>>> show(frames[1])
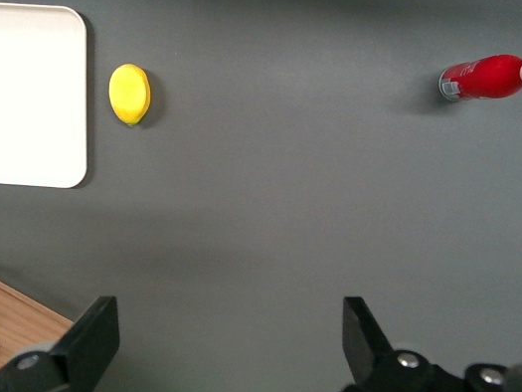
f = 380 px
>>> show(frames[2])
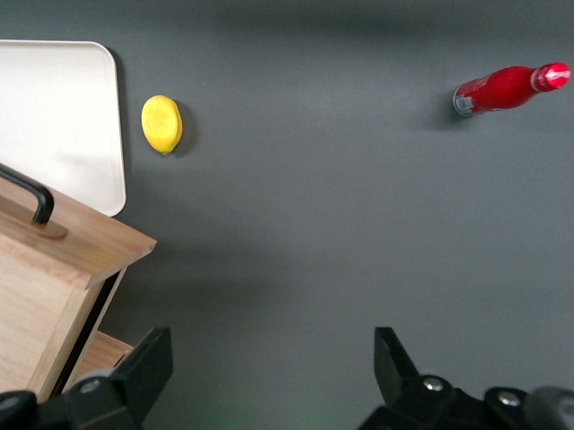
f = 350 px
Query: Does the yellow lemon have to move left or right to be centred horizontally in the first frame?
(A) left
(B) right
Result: B
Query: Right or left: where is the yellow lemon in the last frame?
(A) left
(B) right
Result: A
